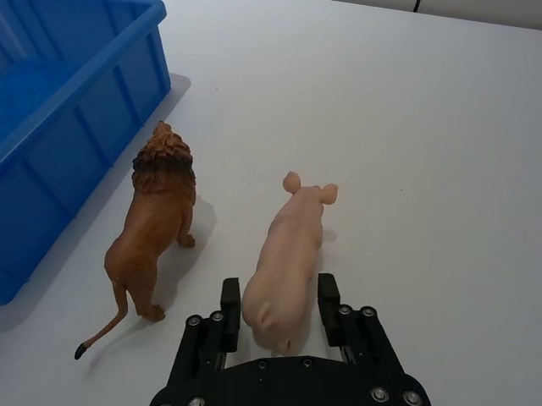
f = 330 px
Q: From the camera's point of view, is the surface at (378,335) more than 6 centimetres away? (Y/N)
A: Y
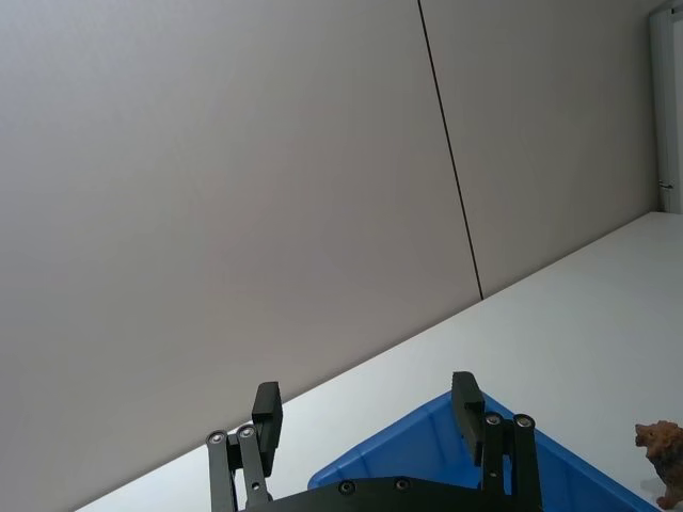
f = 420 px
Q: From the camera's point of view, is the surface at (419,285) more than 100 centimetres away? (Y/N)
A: N
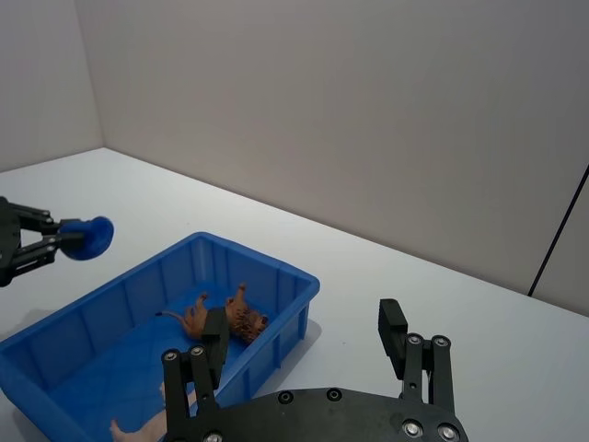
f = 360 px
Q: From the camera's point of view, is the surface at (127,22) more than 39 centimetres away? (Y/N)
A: Y
